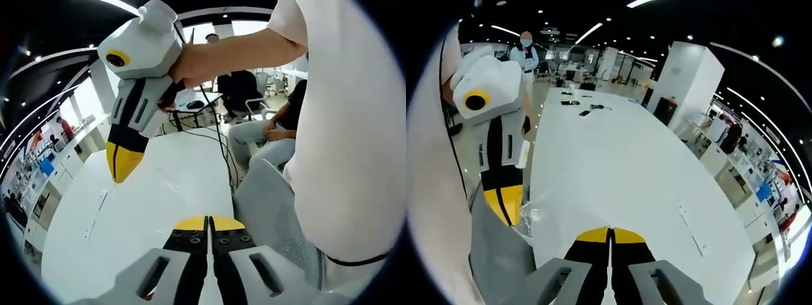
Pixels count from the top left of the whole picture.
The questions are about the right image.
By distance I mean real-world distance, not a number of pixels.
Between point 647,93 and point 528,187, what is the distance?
12.611 ft

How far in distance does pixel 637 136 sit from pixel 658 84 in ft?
9.58

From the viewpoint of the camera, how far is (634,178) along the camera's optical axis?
591 mm

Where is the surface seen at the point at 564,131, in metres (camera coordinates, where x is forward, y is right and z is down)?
(0.711, -0.252, -0.181)

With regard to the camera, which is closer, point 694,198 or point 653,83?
point 694,198

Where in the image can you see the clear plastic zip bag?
(533,215)

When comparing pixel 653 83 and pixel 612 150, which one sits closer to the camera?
pixel 612 150

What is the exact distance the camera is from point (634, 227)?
16.36 inches

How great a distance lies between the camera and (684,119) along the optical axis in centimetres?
258.5

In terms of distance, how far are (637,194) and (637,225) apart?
0.14 m

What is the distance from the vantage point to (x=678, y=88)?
2358mm

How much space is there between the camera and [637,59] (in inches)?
201.62

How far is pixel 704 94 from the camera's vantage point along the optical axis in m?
2.25

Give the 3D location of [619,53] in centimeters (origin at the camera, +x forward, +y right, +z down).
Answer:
(490.5, 51.9, -541.1)

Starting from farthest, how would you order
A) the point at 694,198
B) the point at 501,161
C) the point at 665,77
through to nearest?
the point at 665,77
the point at 694,198
the point at 501,161

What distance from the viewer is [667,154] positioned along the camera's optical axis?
0.86 metres

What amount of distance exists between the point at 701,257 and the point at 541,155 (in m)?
0.83

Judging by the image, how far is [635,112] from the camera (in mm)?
1327
